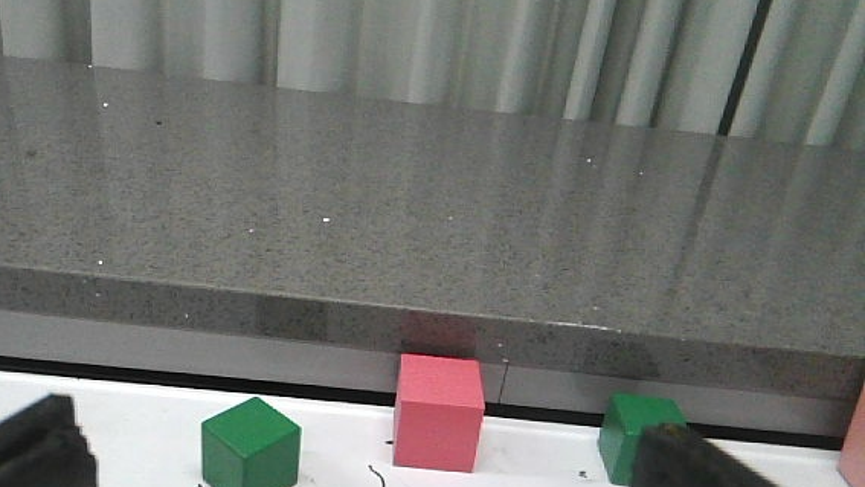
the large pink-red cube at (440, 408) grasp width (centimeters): 6.2
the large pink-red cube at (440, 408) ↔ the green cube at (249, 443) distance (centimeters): 13.2
